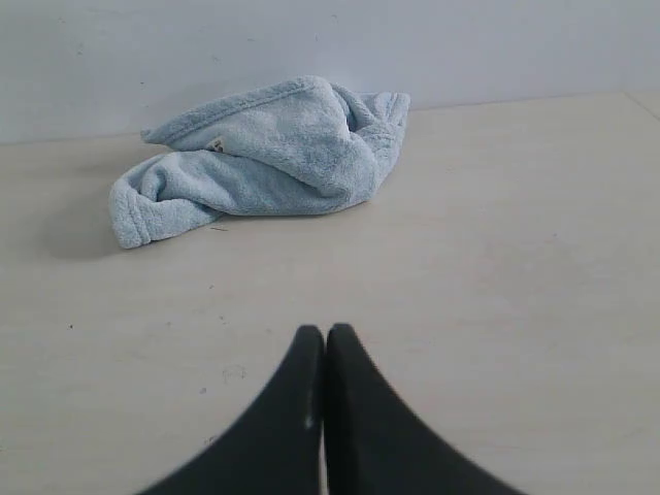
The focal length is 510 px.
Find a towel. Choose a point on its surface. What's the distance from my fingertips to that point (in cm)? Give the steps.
Where the fingertips would meet: pixel (326, 361), depth ~ 12.0 cm
Towel: pixel (263, 157), depth ~ 47.6 cm
Forward = object depth - fingertip depth = 47.6 - 12.0 = 35.6 cm
Right of the fingertips ~ -6.0 cm
Down from the fingertips ~ -9.7 cm
Straight-line distance = sqrt(forward**2 + right**2 + down**2) = sqrt(35.6**2 + (-6.0)**2 + (-9.7)**2) = 37.4 cm
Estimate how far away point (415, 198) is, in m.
0.491
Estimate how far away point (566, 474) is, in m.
0.264
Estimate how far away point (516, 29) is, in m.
0.599
